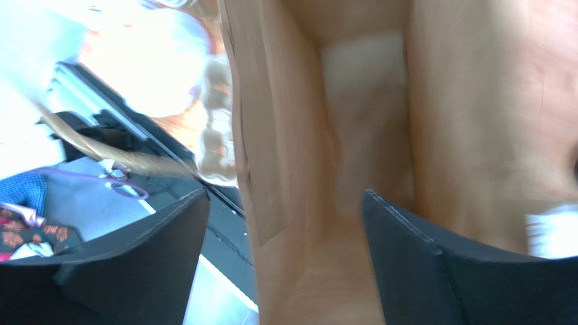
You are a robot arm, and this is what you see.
Operator: From the camera, how far is point column 20, row 162? Report lengths in meters. Tell me briefly.
Robot: Around 0.454 m.
Operator: Please estimate how far point column 131, row 233 lies from point column 450, row 300. Report lengths in meters. Tell me briefly.
Robot: approx 0.090 m
Operator: So which is further, point column 383, row 299 or point column 450, row 300? Tell me briefly.
Robot: That's point column 383, row 299.
Operator: how far apart point column 153, row 194 and point column 202, row 156
Report lengths in meters. Tell me briefly.
Robot: That's roughly 0.183 m.
Operator: Estimate the camera's range to point column 352, row 148. Report lengths in meters. Tell me briefly.
Robot: I'd estimate 0.441 m.
Operator: Point column 131, row 233 vs point column 153, row 194: is the first one nearer the camera? Yes or no?
Robot: yes
Operator: What's the straight distance from point column 383, row 299 over to point column 352, row 148? Report lengths in meters. Tell me briefly.
Robot: Roughly 0.339 m in a straight line.
